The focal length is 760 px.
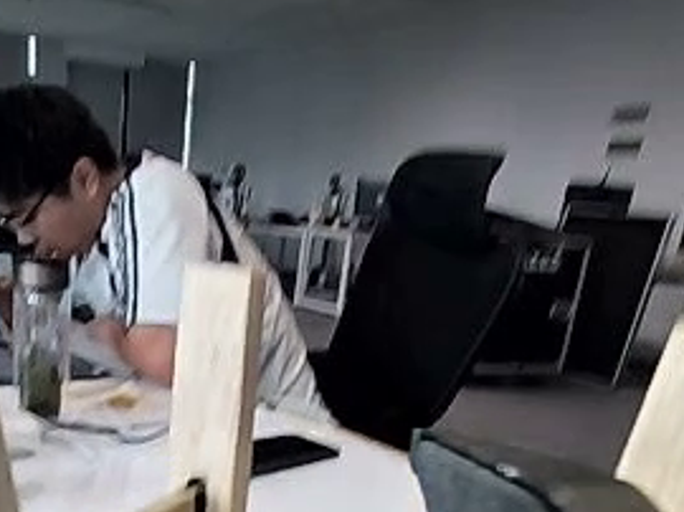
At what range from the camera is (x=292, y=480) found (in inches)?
28.84

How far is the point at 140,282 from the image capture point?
3.416 feet

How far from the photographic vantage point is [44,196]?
1.13 metres

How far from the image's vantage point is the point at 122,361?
1.08 meters

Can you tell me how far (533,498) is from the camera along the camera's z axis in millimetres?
72
